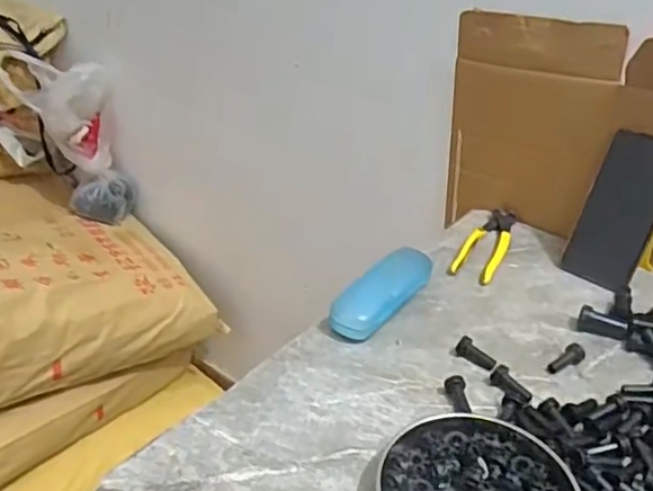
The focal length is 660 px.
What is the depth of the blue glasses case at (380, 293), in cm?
66.3
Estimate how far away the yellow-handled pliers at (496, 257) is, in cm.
78.3
